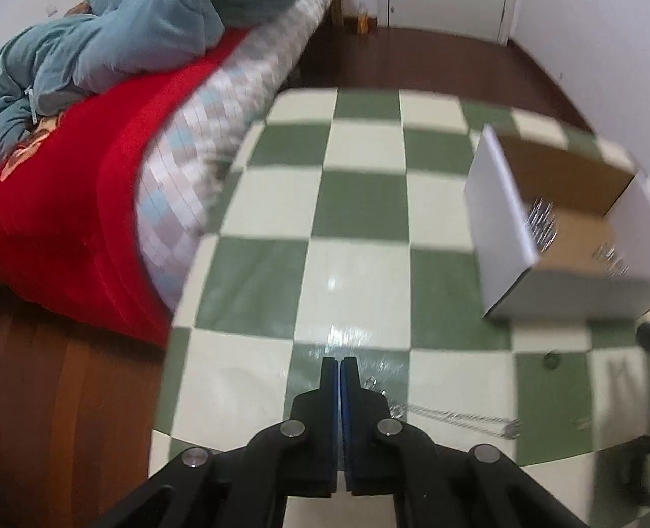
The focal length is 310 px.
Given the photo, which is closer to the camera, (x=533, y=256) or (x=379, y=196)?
(x=533, y=256)

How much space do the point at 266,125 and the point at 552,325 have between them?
348 millimetres

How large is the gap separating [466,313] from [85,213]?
1.266ft

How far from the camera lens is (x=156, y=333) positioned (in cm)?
39.3

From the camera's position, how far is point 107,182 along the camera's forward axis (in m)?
0.256

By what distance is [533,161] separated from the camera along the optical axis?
0.681ft

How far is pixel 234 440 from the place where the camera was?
170 mm

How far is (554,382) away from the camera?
0.167 meters

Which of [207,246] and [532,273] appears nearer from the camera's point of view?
[532,273]

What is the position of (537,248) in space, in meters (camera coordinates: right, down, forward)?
(0.178, -0.016, 0.218)

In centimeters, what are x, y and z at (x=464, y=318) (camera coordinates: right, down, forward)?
(9.8, 3.8, 20.0)

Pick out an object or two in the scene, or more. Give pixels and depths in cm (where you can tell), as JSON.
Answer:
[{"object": "thin silver necklace", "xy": [456, 416]}, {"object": "black watch band", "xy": [649, 467]}, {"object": "box", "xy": [501, 239], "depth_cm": 17.3}]

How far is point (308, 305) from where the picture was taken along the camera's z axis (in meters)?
0.215

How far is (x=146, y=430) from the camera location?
565 millimetres

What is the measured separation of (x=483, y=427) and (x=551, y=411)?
0.057 meters

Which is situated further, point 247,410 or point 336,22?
point 336,22

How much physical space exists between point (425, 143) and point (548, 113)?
142.9 centimetres

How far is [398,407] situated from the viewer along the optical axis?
0.175 metres
